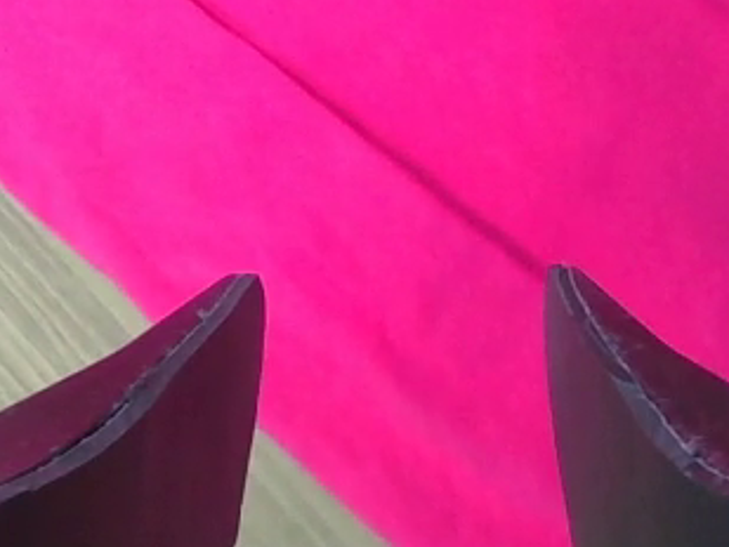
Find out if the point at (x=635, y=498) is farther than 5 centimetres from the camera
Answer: Yes
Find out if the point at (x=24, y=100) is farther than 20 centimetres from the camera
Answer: Yes
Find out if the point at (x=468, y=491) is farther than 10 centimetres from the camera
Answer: Yes
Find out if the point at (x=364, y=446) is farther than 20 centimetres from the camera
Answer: Yes
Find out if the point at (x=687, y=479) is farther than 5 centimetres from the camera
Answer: Yes
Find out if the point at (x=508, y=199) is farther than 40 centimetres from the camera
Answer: No
